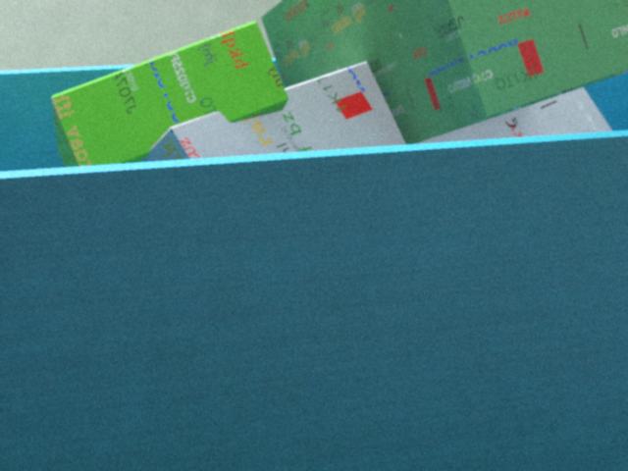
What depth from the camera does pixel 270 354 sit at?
40.4 centimetres

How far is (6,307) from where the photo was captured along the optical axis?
38.0 centimetres

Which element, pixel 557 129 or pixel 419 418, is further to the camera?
pixel 557 129

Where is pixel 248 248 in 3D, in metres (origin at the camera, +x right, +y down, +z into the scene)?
(-0.017, 0.003, 0.396)

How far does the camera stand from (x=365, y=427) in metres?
0.417

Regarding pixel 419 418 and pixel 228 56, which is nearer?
pixel 419 418

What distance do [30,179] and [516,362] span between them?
14.7cm

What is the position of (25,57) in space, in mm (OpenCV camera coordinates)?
(-658, -406, 3427)

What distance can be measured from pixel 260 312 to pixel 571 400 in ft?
0.324

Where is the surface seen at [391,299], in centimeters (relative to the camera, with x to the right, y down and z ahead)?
(2.1, 1.8, 41.1)

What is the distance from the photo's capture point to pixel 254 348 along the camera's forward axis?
1.320 ft

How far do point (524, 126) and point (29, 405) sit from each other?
0.840ft

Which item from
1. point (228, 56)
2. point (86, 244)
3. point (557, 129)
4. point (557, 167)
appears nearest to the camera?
point (86, 244)

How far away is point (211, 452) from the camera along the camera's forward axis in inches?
15.93

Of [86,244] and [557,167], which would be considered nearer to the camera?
[86,244]

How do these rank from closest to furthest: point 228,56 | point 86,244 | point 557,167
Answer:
point 86,244 < point 557,167 < point 228,56

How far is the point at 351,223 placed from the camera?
1.323ft

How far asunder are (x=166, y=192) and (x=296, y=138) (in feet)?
0.392

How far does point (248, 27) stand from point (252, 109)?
1.07 inches

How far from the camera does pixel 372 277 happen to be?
0.408 m

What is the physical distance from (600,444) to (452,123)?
114 millimetres

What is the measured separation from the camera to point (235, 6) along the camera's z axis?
3861mm

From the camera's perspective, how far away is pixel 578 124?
1.948 feet
